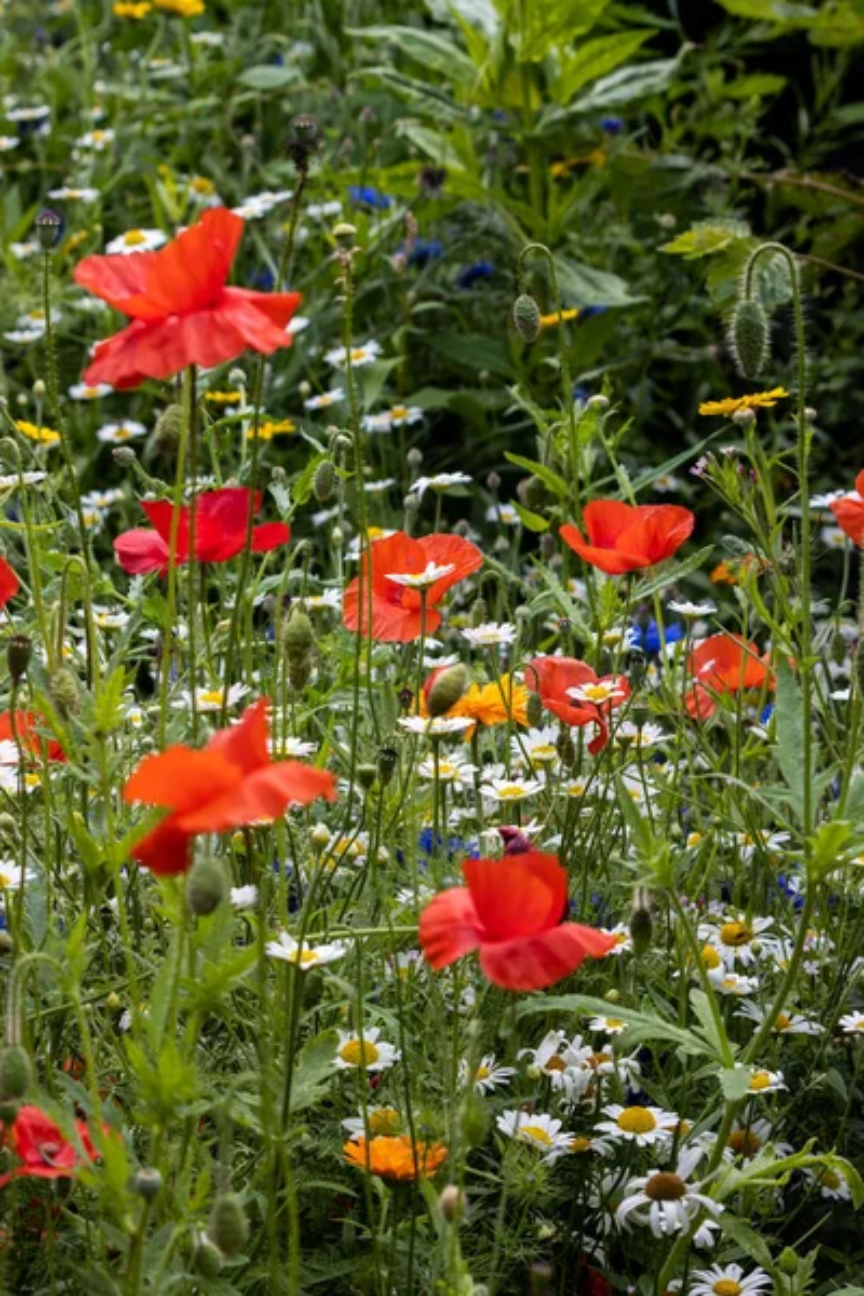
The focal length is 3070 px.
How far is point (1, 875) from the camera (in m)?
1.05
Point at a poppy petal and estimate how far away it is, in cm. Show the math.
Location: (543, 955)
Opposite edges: (484, 970), (614, 938)
Apparent span = sqrt((614 - 484)**2 + (970 - 938)**2) = 134 px
True span ~ 3.6 cm
Distance = focal length * true span / apparent span = 3070 * 3.6 / 134 = 82.5 cm
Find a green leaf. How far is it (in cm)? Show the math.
Location: (791, 733)
Opposite edges: (785, 657), (800, 817)
Apparent span = sqrt((800 - 785)**2 + (817 - 657)**2) = 161 px
True span ~ 5.0 cm
Distance = focal length * true span / apparent span = 3070 * 5.0 / 161 = 95.3 cm
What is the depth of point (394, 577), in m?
1.04
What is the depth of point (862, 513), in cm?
99.3
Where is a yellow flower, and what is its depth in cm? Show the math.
Location: (744, 402)
Opposite edges: (700, 409), (787, 394)
Apparent span = sqrt((787 - 700)**2 + (409 - 394)**2) = 88 px
True span ~ 3.3 cm
Distance = focal length * true span / apparent span = 3070 * 3.3 / 88 = 115.1 cm
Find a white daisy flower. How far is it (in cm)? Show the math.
Location: (638, 1124)
Opposite edges: (599, 1122), (677, 1126)
Apparent span = sqrt((677 - 599)**2 + (1126 - 1122)**2) = 78 px
True span ~ 2.6 cm
Distance = focal length * true span / apparent span = 3070 * 2.6 / 78 = 102.3 cm
